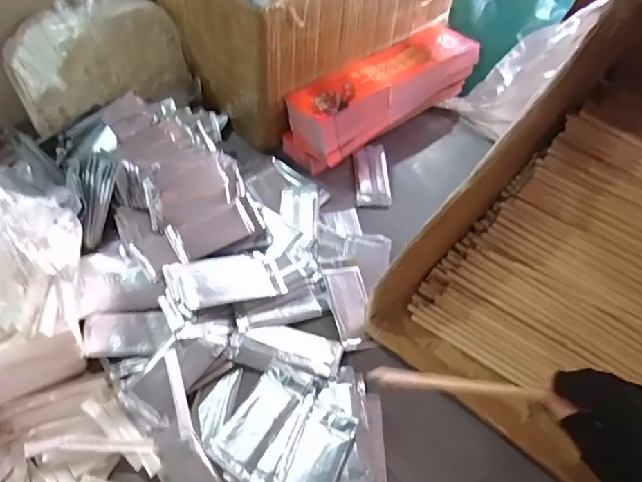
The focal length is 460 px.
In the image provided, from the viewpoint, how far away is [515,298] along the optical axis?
541mm

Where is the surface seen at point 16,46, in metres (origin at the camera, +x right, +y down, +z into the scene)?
(-0.438, -0.276, 0.660)

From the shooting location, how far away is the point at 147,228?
55.8cm

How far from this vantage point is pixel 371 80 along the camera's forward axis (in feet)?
2.34

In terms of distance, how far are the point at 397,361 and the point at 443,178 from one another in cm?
35.4

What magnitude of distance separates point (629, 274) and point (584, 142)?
160 millimetres

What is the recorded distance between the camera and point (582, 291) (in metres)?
0.53

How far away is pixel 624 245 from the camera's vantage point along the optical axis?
542mm

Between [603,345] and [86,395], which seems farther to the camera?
[603,345]

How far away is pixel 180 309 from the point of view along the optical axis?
50.4 centimetres

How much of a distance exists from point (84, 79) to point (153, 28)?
0.425 ft

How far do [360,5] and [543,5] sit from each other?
1.606 feet

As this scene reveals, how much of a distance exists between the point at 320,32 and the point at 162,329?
448 mm

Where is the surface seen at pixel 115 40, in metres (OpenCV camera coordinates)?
(-0.302, -0.291, 0.688)

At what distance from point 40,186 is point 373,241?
0.45 m

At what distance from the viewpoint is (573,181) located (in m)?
0.57

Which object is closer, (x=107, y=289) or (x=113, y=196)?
(x=107, y=289)

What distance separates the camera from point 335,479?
1.398ft

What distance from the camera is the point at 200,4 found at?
25.52 inches

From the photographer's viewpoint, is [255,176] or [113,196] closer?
[113,196]

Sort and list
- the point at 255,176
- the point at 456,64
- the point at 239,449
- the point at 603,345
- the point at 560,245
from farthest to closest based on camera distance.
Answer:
1. the point at 456,64
2. the point at 255,176
3. the point at 560,245
4. the point at 603,345
5. the point at 239,449

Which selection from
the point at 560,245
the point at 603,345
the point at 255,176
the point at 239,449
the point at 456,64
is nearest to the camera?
the point at 239,449

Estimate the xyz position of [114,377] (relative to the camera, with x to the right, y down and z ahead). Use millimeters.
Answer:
(-223, 146, 471)
